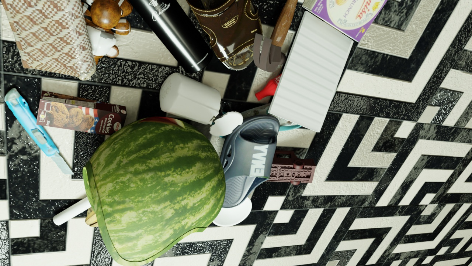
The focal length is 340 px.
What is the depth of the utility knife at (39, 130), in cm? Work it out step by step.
Opposite edges: (8, 91), (67, 174)
Physical size across the line of sight ≈ 18.6 cm
Size in pixels = sqrt((67 - 8)^2 + (174 - 91)^2) = 102 px
Distance from the camera = focal length * physical size / size in pixels = 340 * 18.6 / 102 = 62.0 cm
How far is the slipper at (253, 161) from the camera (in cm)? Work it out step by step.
Opposite edges: (254, 115), (235, 206)
Physical size across the line of sight ≈ 20.3 cm
Size in pixels = sqrt((254 - 235)^2 + (206 - 115)^2) = 93 px
Distance from the camera = focal length * physical size / size in pixels = 340 * 20.3 / 93 = 74.2 cm
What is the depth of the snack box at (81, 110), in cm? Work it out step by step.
Opposite edges: (38, 106), (124, 123)
Physical size across the line of sight ≈ 15.8 cm
Size in pixels = sqrt((124 - 38)^2 + (123 - 106)^2) = 88 px
Distance from the camera = focal length * physical size / size in pixels = 340 * 15.8 / 88 = 61.0 cm
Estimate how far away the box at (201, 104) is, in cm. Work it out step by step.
Opposite edges: (161, 86), (241, 124)
Physical size across the line of sight ≈ 17.2 cm
Size in pixels = sqrt((241 - 161)^2 + (124 - 86)^2) = 89 px
Distance from the camera = focal length * physical size / size in pixels = 340 * 17.2 / 89 = 65.7 cm
